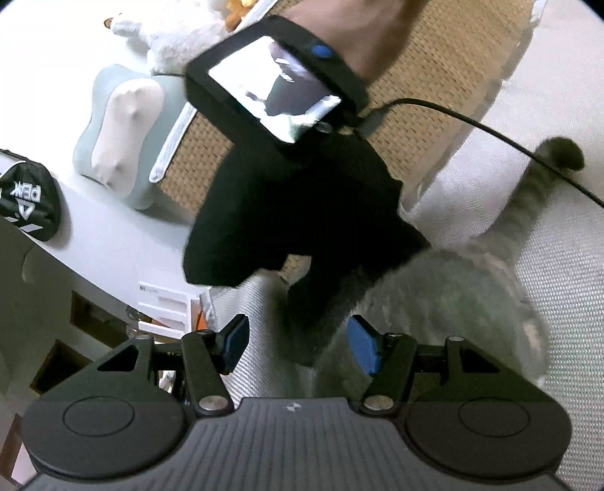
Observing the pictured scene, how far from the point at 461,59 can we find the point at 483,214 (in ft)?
0.990

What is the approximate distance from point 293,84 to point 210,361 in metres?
0.130

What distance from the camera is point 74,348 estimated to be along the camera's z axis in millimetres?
2330

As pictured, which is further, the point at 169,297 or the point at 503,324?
the point at 169,297

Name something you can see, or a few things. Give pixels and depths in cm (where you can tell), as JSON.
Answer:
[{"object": "grey tabby cat", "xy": [453, 302], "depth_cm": 16.4}, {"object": "black cable", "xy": [491, 128]}, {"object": "white ribbed bedcover", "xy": [566, 283]}]

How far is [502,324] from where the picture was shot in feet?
0.485

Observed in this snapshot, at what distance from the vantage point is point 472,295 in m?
0.167

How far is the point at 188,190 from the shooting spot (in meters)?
0.482

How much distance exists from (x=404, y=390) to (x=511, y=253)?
0.235 metres

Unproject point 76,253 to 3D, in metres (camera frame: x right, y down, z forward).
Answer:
(-0.571, -0.002, 0.552)

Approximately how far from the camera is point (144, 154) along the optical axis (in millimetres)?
481

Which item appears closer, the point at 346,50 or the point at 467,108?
the point at 346,50

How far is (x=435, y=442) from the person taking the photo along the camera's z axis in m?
0.044

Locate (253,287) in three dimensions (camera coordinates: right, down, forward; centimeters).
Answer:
(-7.3, 5.2, 42.9)

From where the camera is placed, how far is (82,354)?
94.62 inches

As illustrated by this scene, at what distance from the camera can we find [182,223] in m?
0.645

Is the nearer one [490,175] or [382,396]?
[382,396]

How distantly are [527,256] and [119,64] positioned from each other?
0.820 m
